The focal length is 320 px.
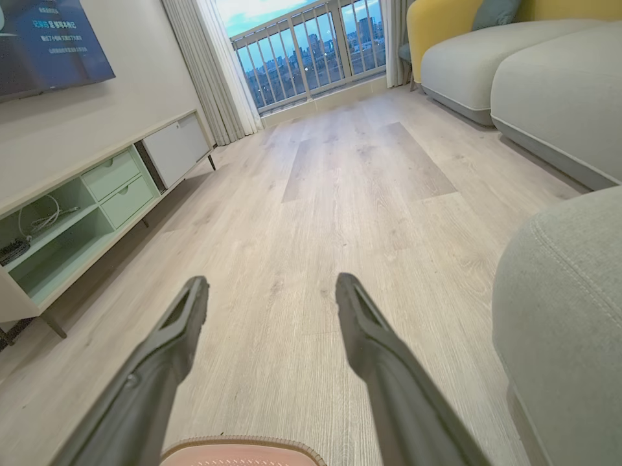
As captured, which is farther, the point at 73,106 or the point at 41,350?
the point at 73,106

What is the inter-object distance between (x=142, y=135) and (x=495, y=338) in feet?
6.300

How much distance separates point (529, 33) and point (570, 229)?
1707 millimetres

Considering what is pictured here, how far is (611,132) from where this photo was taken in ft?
2.814

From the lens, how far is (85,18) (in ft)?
6.230

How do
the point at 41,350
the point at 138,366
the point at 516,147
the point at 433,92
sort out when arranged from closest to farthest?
the point at 138,366, the point at 41,350, the point at 516,147, the point at 433,92

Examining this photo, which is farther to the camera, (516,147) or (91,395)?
(516,147)

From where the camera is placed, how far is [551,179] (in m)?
1.176

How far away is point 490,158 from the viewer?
1448 mm

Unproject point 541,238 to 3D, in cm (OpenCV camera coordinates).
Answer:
(27.9, 0.7, 42.7)

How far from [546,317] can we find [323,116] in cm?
331.3

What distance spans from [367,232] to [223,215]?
0.911 metres

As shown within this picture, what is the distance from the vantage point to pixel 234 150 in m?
3.358

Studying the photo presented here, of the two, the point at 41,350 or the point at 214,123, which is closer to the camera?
the point at 41,350

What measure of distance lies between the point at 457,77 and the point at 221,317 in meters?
1.739

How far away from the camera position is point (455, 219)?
1126 millimetres

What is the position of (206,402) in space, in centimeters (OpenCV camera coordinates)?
(-25.1, 41.0, 74.6)

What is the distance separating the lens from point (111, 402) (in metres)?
0.067

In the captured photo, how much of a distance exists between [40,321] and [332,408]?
143.8cm

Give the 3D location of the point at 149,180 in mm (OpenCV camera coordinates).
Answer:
(-959, -315, 1816)

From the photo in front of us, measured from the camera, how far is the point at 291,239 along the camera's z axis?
133.2 centimetres

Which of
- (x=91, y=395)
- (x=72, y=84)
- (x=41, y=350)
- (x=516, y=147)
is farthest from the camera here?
(x=72, y=84)

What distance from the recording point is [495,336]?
0.545 metres
